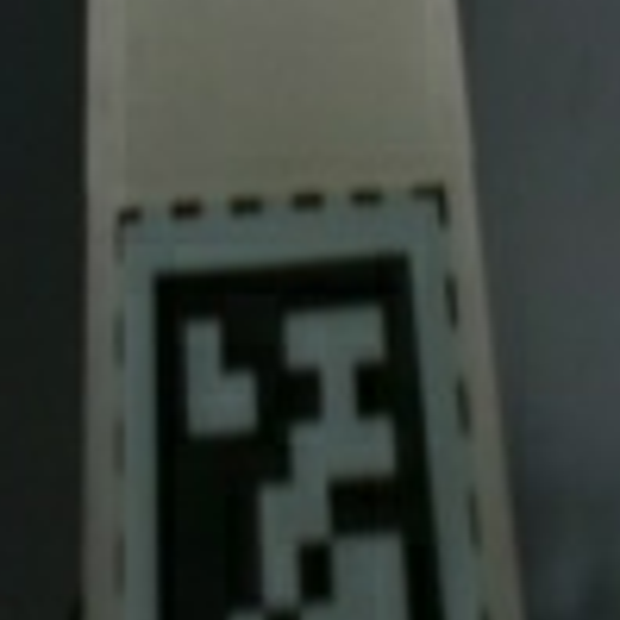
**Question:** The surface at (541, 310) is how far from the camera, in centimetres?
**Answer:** The surface at (541, 310) sits about 29.8 cm away.

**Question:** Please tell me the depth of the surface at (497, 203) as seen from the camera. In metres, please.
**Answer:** It's about 0.275 m away.

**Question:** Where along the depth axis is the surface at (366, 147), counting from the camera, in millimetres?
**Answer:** That's 71 mm.

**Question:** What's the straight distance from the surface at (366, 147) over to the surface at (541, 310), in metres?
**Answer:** I get 0.236 m.

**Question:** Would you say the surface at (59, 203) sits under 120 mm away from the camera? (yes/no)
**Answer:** No.

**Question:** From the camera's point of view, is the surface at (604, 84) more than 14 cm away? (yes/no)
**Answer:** Yes.

